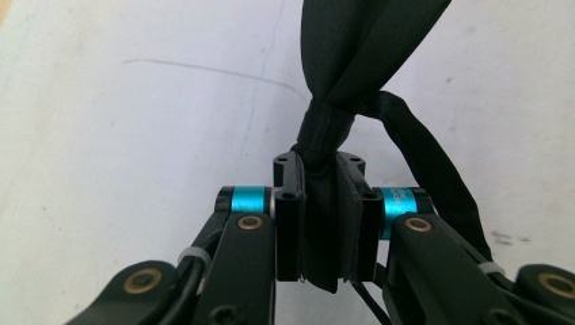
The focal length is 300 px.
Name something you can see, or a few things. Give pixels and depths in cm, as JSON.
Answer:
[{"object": "black strap", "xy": [369, 41], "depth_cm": 7.6}]

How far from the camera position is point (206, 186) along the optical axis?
17.0 cm

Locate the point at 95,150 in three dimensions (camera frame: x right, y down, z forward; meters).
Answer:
(-0.122, -0.007, 0.185)

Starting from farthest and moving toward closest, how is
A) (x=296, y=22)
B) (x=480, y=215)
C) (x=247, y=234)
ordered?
(x=296, y=22), (x=480, y=215), (x=247, y=234)

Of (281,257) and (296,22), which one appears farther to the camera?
(296,22)

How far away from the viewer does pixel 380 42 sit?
0.07m

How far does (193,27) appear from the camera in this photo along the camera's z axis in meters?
0.19

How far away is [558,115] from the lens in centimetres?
14.8

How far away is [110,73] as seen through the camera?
0.19 metres

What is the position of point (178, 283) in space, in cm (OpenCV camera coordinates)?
(-2.1, 2.3, 5.6)

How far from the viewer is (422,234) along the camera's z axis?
0.07 metres

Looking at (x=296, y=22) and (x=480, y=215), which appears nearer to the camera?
(x=480, y=215)

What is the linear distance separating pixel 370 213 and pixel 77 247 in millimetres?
182

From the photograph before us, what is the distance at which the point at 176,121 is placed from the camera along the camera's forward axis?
0.591 feet

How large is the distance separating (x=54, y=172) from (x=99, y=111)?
0.05 metres

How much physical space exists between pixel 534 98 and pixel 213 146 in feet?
0.57

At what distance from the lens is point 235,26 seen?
0.608 ft

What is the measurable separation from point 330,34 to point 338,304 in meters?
0.13
